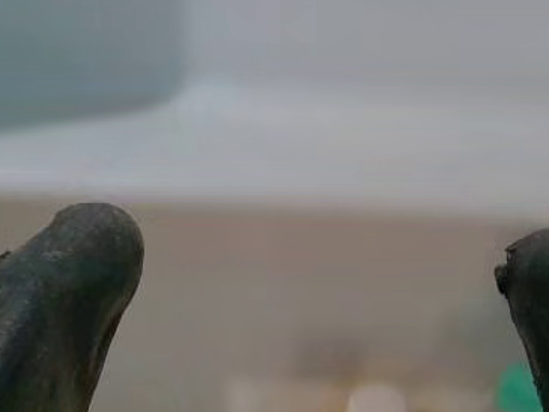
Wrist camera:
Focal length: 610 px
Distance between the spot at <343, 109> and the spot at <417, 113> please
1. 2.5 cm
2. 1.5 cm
1. 2.5 cm
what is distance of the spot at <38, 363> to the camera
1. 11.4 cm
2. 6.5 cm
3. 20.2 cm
2. 6.5 cm
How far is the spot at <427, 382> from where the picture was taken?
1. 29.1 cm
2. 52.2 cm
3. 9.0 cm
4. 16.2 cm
1. 29.1 cm
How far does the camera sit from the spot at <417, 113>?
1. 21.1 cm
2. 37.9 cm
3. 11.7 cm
1. 21.1 cm
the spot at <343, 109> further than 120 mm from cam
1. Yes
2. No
1. Yes
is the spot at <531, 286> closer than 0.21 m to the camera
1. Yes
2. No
1. Yes
